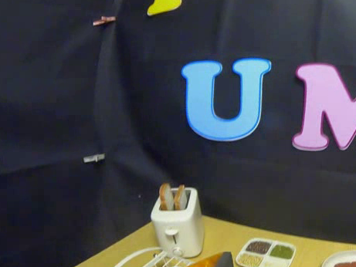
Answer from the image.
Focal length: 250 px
Operator: Which one is more in the foreground, the surface at (128, 179) or the surface at (296, 261)?
Robot: surface at (296, 261)
Operator: How far is the surface at (207, 63) to the surface at (184, 13), in centimeters? Leave out the unit.
Robot: 29.5
Operator: which of the surface at (136, 216) and the surface at (236, 235) does the camera see from farther away
Robot: surface at (136, 216)
Operator: For this image, determine the depth of the surface at (242, 47). In centimeters, please. Leave out the unit.
Robot: 79.1
Operator: How far does the surface at (184, 13) lie from the point of view of this shot, in centimeters? Leave out the unit.
Robot: 92.1
Operator: What's the spatial distance between the surface at (236, 235) and the surface at (242, 47), in centimeters? Leave out the unit.
Robot: 70.4
Operator: Checking: how far is the surface at (207, 63) from my camera right now, in centimeters? Leave out the unit.
Robot: 85.3
